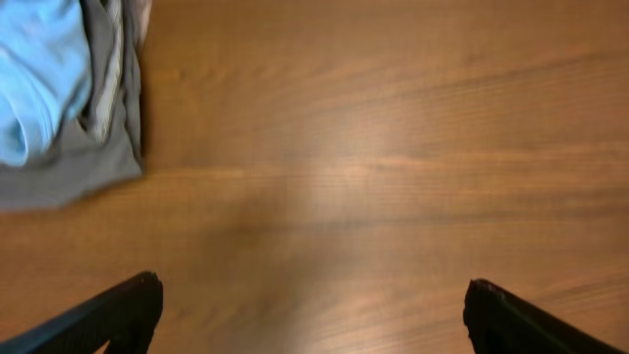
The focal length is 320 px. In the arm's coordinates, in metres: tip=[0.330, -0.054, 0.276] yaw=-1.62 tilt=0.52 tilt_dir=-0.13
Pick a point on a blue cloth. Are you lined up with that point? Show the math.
Blue cloth: at (44, 49)
Spot straight below the gripper: (302, 222)
Offset right in the image ≈ -0.223 m
Offset up in the image ≈ 0.151 m
Image right, in the arm's axes = (cos(yaw), sin(yaw)) = (cos(-1.62), sin(-1.62)) = (-0.049, -0.999)
Image up, in the arm's axes = (-sin(yaw), cos(yaw)) = (0.999, -0.049)
Move = offset right × image right + offset up × image up = -0.223 × (-0.049, -0.999) + 0.151 × (0.999, -0.049) = (0.162, 0.215) m
Target = tip + move = (0.330, -0.054) + (0.162, 0.215) = (0.492, 0.161) m
Length of the move = √(0.162² + 0.215²) = 0.269 m
Lined up (within 0.02 m)? 0.269 ≥ 0.02, so no
